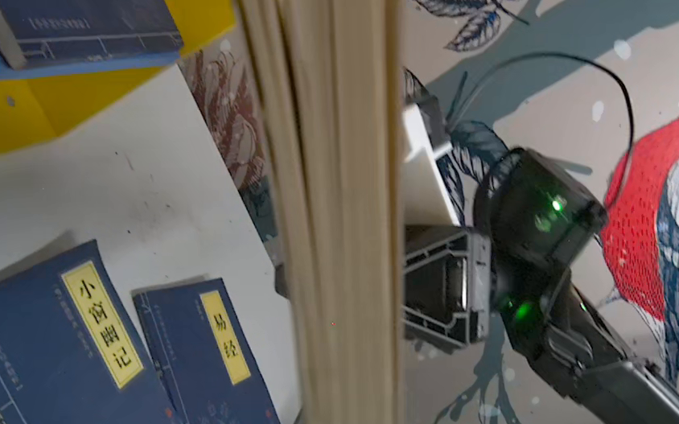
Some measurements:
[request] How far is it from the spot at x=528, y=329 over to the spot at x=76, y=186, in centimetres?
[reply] 39.5
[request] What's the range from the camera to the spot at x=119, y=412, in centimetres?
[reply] 40.9
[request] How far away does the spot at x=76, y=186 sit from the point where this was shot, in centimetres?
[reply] 48.2
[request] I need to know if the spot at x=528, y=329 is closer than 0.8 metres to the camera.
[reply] Yes.
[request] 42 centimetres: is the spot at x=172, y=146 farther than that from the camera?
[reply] Yes.
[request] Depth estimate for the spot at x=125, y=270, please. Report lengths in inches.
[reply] 19.5
